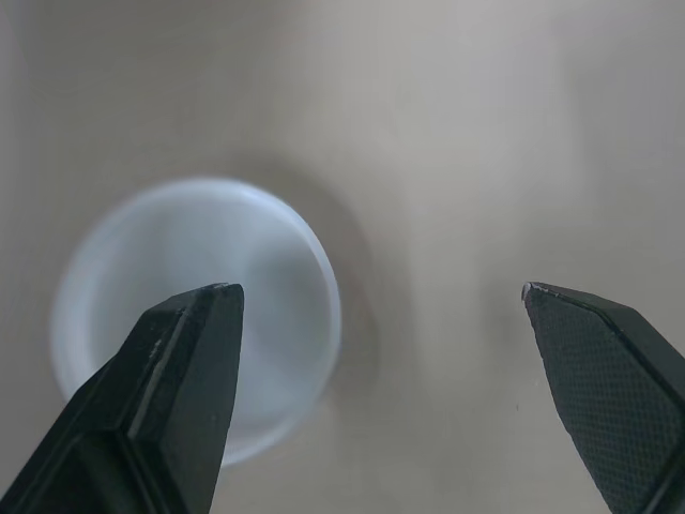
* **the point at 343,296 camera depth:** 11.1 cm.
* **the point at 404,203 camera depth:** 11.8 cm.
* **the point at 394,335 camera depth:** 11.1 cm.
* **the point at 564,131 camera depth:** 11.9 cm.
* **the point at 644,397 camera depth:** 6.2 cm.
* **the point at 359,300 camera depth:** 11.2 cm.
